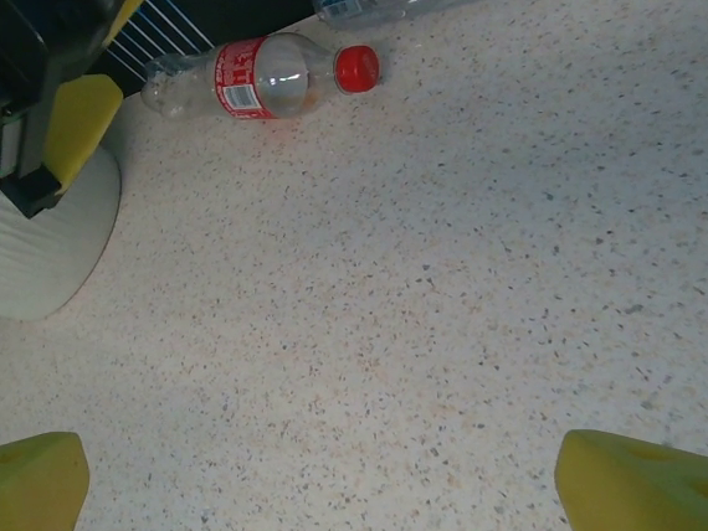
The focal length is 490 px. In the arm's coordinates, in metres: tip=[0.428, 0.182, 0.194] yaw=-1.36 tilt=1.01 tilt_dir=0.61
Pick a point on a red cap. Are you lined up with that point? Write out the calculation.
Red cap: at (355, 62)
Going straight down, the gripper lands at: (519, 481)
Error right in the image ≈ -0.048 m
Error up in the image ≈ 0.259 m
Image right, in the arm's axes = (cos(yaw), sin(yaw)) = (cos(-1.36), sin(-1.36)) = (0.209, -0.978)
Image up, in the arm's axes = (-sin(yaw), cos(yaw)) = (0.978, 0.209)
Move = error right × image right + error up × image up = -0.048 × (0.209, -0.978) + 0.259 × (0.978, 0.209) = (0.243, 0.101) m
Target = tip + move = (0.428, 0.182) + (0.243, 0.101) = (0.671, 0.283) m
Length of the move = √(0.243² + 0.101²) = 0.263 m
Lined up (within 0.02 m)? 0.263 ≥ 0.02, so no
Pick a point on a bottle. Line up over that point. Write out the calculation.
Bottle: at (278, 75)
Going straight down, the gripper lands at: (519, 481)
Error right in the image ≈ -0.107 m
Error up in the image ≈ 0.278 m
Image right, in the arm's axes = (cos(yaw), sin(yaw)) = (cos(-1.36), sin(-1.36)) = (0.209, -0.978)
Image up, in the arm's axes = (-sin(yaw), cos(yaw)) = (0.978, 0.209)
Move = error right × image right + error up × image up = -0.107 × (0.209, -0.978) + 0.278 × (0.978, 0.209) = (0.250, 0.163) m
Target = tip + move = (0.428, 0.182) + (0.250, 0.163) = (0.678, 0.345) m
Length of the move = √(0.250² + 0.163²) = 0.298 m
Already lined up (within 0.02 m)? 0.298 ≥ 0.02, so no
